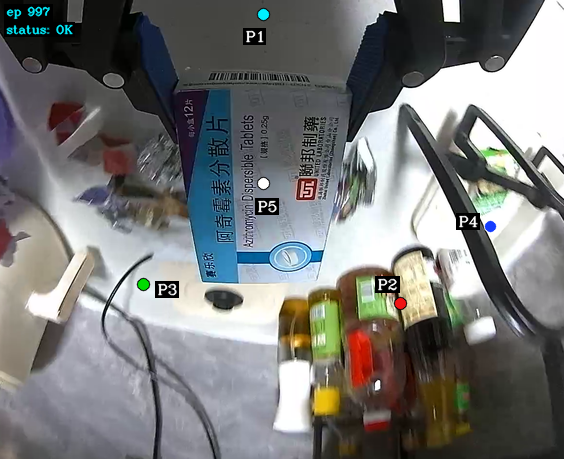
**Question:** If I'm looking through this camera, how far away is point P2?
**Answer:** 0.352 m

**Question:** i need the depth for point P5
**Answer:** 0.116 m

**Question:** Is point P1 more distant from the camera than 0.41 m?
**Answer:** no

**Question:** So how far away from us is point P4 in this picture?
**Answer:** 0.296 m

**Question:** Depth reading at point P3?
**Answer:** 0.458 m

